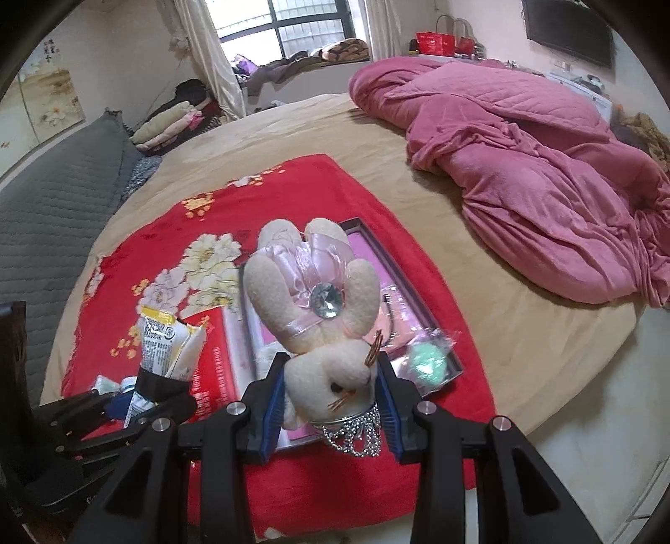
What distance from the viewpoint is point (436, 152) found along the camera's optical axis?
434 mm

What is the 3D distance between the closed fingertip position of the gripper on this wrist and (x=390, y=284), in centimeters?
25.4

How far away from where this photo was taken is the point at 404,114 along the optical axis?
64.0cm

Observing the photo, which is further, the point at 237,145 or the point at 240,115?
the point at 240,115

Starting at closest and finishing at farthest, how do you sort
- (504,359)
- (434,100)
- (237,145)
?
(504,359), (434,100), (237,145)

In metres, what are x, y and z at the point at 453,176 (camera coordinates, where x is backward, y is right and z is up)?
(-0.441, 0.245, 0.234)

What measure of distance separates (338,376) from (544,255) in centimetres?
37.2

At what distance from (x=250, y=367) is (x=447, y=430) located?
27.3cm

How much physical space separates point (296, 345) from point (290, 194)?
53.6 centimetres

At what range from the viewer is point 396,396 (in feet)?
0.276

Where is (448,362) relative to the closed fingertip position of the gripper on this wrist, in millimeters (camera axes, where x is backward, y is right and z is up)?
(-122, 125, -39)

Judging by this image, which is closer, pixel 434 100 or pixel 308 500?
pixel 308 500

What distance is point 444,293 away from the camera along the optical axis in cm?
32.8

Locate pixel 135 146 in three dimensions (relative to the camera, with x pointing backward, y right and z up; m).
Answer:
(-1.224, -1.433, 1.064)

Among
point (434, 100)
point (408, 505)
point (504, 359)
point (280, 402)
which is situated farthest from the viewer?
point (434, 100)

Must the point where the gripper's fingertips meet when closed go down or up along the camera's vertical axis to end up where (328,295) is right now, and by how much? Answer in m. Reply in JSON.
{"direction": "up", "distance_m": 0.035}

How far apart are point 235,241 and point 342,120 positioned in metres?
0.781

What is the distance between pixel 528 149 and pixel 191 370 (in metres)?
0.563

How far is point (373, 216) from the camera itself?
1.519ft

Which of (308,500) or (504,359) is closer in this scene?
(308,500)

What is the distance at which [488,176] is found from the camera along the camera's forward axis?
33.4 cm

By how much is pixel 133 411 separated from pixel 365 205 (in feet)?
1.621

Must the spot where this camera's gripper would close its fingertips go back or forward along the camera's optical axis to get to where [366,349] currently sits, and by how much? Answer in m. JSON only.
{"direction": "back", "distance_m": 0.025}

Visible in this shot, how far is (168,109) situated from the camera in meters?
1.252

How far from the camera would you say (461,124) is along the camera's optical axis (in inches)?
17.27

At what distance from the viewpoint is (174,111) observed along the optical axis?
1.231m

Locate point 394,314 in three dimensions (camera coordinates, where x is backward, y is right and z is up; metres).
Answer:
(-0.312, 0.077, -0.027)
